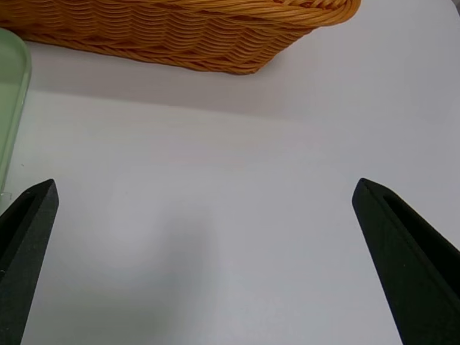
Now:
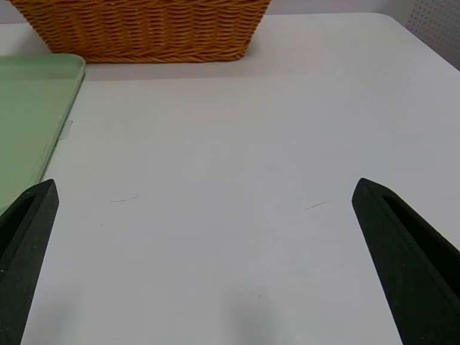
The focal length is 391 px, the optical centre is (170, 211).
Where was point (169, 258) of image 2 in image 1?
out of view
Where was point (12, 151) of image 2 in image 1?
out of view
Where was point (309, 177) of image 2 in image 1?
out of view
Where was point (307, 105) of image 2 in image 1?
[331, 196]
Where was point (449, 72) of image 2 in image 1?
out of view
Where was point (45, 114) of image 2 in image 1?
out of view
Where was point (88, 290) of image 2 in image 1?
out of view
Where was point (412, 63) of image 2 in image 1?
out of view
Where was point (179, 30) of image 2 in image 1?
[180, 35]
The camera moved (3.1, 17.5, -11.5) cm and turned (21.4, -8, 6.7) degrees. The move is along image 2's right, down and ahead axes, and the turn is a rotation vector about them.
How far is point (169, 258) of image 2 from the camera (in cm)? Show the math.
Same point in image 1: out of view, so can't triangulate
Depth ≈ 23.1 cm
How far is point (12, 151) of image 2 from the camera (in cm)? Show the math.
Same point in image 1: out of view, so can't triangulate
Depth ≈ 32.2 cm
